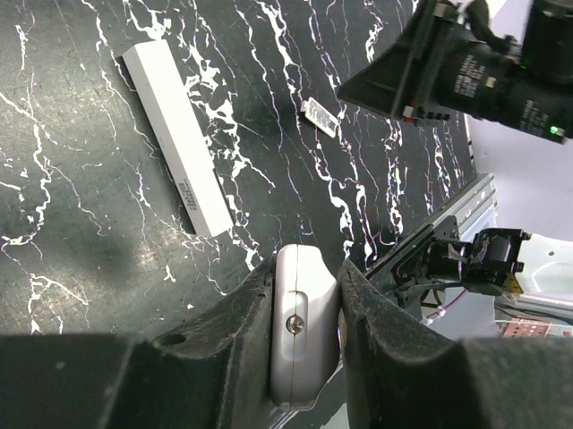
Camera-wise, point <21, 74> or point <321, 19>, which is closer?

Comparing point <21, 74> and point <321, 19>, the smaller distance from the camera belongs to point <21, 74>.

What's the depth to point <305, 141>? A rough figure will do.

The camera is separated from point <305, 141> by 42 centimeters.

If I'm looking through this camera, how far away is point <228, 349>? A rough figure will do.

The distance between the lens and point <228, 349> is 7 centimeters.

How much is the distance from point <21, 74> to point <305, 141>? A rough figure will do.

Taking depth into account, point <21, 74> and point <305, 141> are 25 centimeters apart.

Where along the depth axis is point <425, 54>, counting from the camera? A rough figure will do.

Point <425, 54> lies at roughly 31 centimeters from the camera.

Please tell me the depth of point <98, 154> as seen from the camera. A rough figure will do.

As far as I can tell, point <98, 154> is 29 centimeters from the camera.

